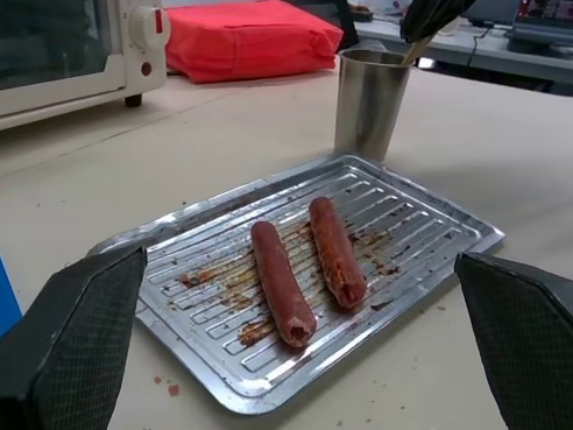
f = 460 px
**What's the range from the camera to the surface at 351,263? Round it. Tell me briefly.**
25 centimetres, roughly.

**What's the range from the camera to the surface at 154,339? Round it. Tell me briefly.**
21 centimetres, roughly.

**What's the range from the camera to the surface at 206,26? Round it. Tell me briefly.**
58 centimetres, roughly.

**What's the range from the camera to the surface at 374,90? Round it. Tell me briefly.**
40 centimetres, roughly.

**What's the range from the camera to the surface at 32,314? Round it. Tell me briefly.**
7 centimetres, roughly.

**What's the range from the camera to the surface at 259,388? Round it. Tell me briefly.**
19 centimetres, roughly.

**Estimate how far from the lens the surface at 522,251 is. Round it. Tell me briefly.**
Depth: 30 centimetres.

